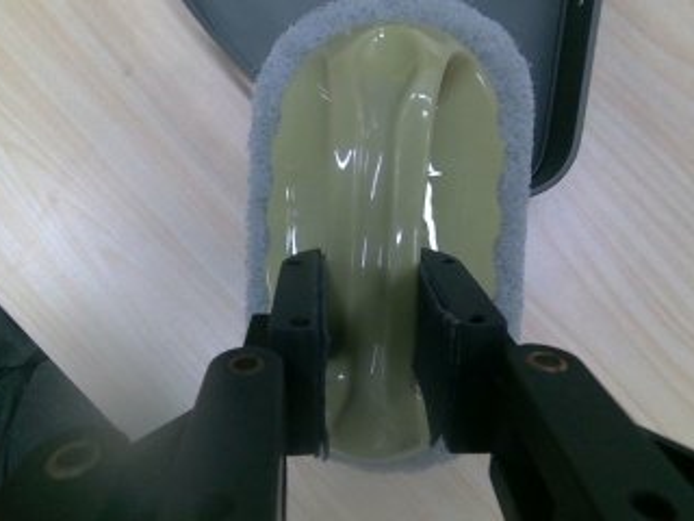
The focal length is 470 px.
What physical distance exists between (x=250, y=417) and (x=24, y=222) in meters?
0.263

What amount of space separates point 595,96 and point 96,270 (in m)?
0.276

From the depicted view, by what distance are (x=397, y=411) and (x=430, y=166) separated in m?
0.057

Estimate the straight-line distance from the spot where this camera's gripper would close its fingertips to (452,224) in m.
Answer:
0.028

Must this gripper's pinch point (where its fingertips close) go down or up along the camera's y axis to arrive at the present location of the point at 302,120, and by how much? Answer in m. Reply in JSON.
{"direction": "up", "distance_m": 0.041}

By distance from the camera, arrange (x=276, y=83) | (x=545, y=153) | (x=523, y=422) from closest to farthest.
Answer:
(x=523, y=422) → (x=276, y=83) → (x=545, y=153)

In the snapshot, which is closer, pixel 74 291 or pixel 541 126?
pixel 541 126

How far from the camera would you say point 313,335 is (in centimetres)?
7.6

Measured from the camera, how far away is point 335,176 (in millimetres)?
103

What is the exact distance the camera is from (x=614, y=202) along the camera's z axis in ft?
0.788

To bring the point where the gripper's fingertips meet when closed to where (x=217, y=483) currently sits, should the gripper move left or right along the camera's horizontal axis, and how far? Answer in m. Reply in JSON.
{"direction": "left", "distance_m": 0.017}

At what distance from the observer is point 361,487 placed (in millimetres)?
270

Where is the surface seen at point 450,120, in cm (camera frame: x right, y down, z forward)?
(2.5, -3.4, 11.4)

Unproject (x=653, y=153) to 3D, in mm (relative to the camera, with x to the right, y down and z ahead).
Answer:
(150, -53, 236)

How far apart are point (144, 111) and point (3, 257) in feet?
0.390

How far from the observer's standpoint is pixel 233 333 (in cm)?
25.9

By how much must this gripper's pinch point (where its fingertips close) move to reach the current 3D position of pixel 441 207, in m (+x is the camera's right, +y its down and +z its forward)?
(0.020, -0.019, 0.004)

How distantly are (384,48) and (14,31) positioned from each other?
0.796 feet

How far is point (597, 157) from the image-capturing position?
238 millimetres

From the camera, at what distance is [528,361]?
0.237 feet

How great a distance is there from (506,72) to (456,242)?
0.043m

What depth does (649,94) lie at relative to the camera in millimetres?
232

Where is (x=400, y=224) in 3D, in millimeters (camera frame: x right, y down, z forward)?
(11, -7, 98)

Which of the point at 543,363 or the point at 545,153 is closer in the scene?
the point at 543,363

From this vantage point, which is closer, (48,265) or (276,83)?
(276,83)

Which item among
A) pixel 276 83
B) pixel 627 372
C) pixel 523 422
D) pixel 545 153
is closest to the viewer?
pixel 523 422

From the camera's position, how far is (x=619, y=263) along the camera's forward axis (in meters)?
0.244
